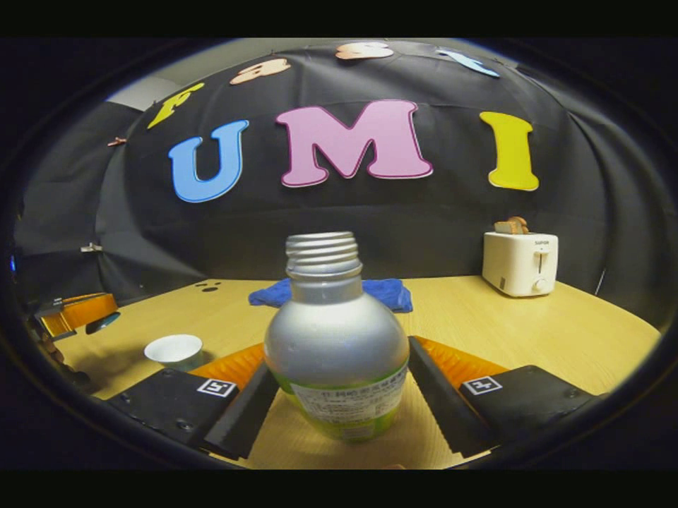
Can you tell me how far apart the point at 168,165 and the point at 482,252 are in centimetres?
105.8

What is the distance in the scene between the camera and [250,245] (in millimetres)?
667

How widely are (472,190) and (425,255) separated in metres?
0.240

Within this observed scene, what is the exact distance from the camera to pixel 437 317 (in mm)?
357

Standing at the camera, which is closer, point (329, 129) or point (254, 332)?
point (254, 332)

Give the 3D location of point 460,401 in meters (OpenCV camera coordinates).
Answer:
(0.048, 0.063, 0.062)

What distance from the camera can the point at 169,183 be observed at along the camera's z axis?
2.014 ft

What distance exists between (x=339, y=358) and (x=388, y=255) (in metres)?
0.542

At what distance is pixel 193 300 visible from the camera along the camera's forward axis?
21.85 inches

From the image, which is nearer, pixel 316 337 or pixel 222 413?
pixel 222 413

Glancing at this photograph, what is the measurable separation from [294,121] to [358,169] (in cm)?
24.7

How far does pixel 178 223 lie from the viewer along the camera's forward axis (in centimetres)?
65.2

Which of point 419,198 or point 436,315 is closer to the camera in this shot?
point 436,315

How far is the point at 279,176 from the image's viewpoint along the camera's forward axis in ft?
1.939

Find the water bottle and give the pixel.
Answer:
(336,346)

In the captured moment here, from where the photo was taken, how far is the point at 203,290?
0.652m

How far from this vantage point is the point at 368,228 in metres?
0.595

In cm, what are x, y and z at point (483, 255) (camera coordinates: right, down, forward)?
(39.6, -0.7, 55.2)
